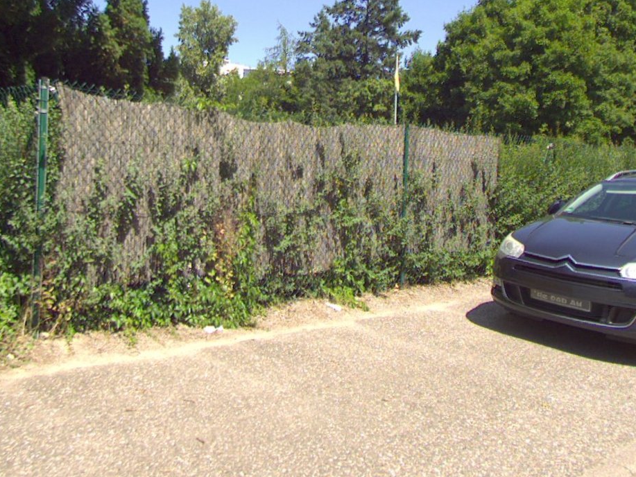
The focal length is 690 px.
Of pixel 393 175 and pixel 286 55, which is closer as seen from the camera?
pixel 393 175

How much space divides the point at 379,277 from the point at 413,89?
5139cm

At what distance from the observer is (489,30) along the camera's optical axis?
154 feet

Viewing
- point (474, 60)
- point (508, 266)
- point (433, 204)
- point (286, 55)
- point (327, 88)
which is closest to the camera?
point (508, 266)

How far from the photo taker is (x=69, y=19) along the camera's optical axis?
8.09 metres

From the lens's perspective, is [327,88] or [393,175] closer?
[393,175]

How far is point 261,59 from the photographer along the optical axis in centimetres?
7417

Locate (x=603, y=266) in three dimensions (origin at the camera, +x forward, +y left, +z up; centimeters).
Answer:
(582, -225, -20)

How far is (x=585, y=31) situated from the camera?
126 ft

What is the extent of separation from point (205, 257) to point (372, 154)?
2352mm

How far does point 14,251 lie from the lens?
16.5 ft

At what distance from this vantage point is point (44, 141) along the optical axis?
15.4ft

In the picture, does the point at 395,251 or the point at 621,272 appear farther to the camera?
the point at 395,251

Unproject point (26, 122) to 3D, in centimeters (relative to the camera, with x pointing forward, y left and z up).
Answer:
(482, 215, 81)

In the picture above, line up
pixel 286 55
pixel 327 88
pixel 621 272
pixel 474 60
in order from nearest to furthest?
pixel 621 272 < pixel 474 60 < pixel 327 88 < pixel 286 55

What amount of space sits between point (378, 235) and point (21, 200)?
3.90 meters

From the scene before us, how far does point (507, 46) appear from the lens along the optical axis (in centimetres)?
4131

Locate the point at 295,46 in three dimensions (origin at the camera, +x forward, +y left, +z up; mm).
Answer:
(74081, 2524, 20167)

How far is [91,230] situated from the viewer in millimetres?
4983

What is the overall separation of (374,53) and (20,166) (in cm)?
5600

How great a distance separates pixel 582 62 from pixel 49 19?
35.2 meters

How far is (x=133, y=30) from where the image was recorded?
25.7 ft

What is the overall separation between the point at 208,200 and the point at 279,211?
875mm
